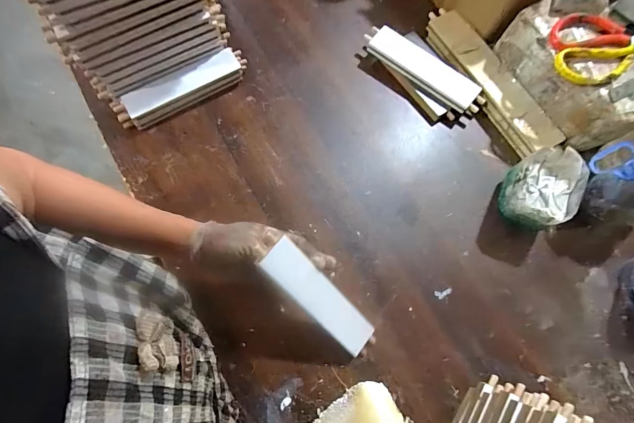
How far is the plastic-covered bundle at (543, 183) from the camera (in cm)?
48.5
